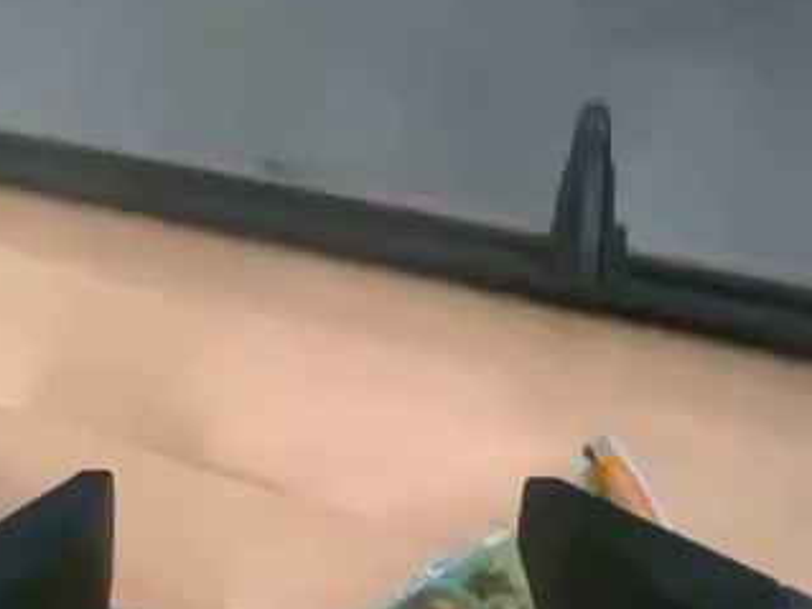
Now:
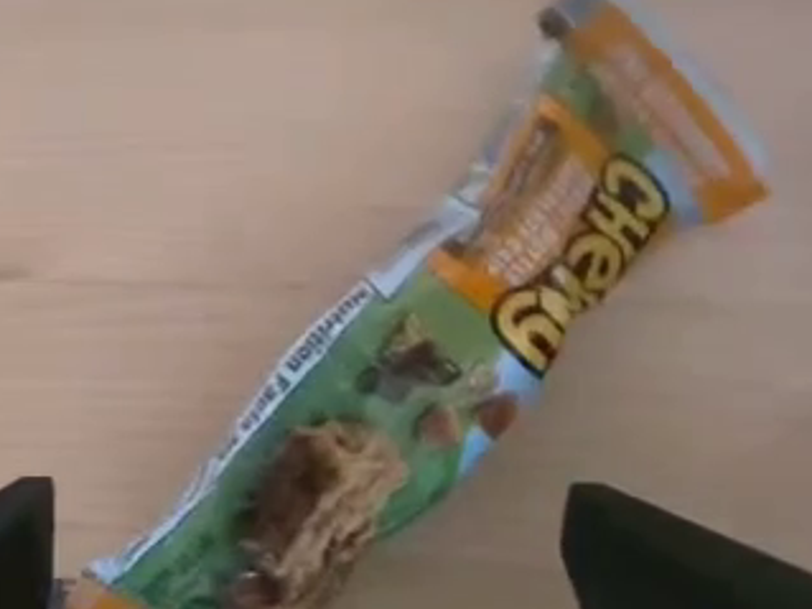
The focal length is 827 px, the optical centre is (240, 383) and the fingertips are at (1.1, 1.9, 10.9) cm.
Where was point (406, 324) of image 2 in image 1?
[495, 561]
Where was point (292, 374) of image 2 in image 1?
[432, 572]
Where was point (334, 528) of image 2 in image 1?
out of view
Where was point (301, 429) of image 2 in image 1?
[431, 598]
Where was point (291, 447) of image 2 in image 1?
[425, 600]
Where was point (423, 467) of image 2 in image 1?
out of view
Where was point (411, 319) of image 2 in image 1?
[498, 559]
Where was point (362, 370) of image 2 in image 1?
[469, 578]
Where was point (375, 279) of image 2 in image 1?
[483, 538]
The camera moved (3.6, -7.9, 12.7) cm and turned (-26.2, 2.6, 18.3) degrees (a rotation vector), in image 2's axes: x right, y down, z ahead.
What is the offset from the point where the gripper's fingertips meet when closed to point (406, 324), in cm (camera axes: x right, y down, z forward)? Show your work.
Match in image 1: (495, 561)
Lens distortion: small
Without the rotation = (495, 561) rotated by (26.2, -2.6, -18.3) degrees = (443, 97)
Disparity in y = 97 - 324 = -227 px
Pixels from centre = 97 - 383 = -286 px
Depth = (focal length * move down - pixels from centre * move ahead) / disparity = (827 * (-7.9) - (-286) * 12.7) / (-227) = (-6533.3 - (-3632.2)) / (-227) = -2901.1 / (-227) = 12.8 cm
Right of the camera = (x - centre x) * depth / focal length = (406 - 240) * 12.8 / 827 = 2.6 cm
Down from the camera = (y - centre y) * depth / focal length = (324 - 383) * 12.8 / 827 = -0.9 cm
Offset = (right, down, depth) - fingertips = (2.6, -0.9, 12.8) - (1.1, 1.9, 10.9) = (1.5, -2.8, 1.9) cm
Between the fingers? no
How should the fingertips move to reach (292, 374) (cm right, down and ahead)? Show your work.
Match in image 1: (432, 572)
Lens distortion: small
Without the rotation = (432, 572) rotated by (26.2, -2.6, -18.3) degrees = (384, 128)
Disparity in y = 128 - 374 = -246 px
Pixels from centre = 128 - 383 = -255 px
Depth = (focal length * move down - pixels from centre * move ahead) / disparity = (827 * (-7.9) - (-255) * 12.7) / (-246) = (-6533.3 - (-3238.5)) / (-246) = -3294.8 / (-246) = 13.4 cm
Right of the camera = (x - centre x) * depth / focal length = (292 - 240) * 13.4 / 827 = 0.8 cm
Down from the camera = (y - centre y) * depth / focal length = (374 - 383) * 13.4 / 827 = -0.1 cm
Offset = (right, down, depth) - fingertips = (0.8, -0.1, 13.4) - (1.1, 1.9, 10.9) = (-0.3, -2.0, 2.5) cm
Between the fingers? no
